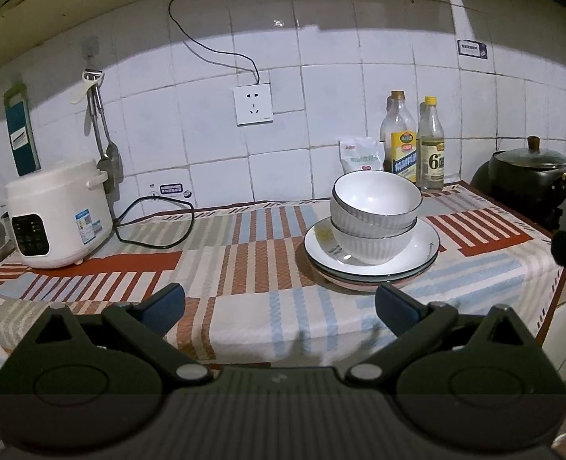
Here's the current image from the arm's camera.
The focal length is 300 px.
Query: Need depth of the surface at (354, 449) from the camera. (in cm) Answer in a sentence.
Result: The surface at (354, 449) has a depth from the camera of 3.9 cm.
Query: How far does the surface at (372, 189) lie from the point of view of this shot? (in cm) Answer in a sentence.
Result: The z-distance from the camera to the surface at (372, 189) is 41.4 cm.
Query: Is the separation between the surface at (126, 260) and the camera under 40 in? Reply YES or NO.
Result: YES
